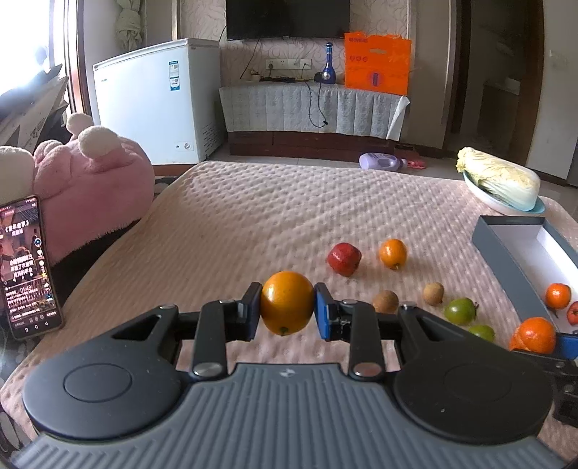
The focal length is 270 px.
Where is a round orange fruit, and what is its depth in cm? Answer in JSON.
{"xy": [288, 297], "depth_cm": 12.8}
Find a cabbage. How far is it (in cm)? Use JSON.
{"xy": [514, 184], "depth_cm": 37.4}
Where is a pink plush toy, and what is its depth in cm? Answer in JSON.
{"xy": [93, 183], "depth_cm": 27.5}
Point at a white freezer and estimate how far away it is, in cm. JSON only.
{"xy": [157, 95], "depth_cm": 143.8}
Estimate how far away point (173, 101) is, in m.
1.463
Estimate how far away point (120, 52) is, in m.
1.626
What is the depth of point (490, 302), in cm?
23.6
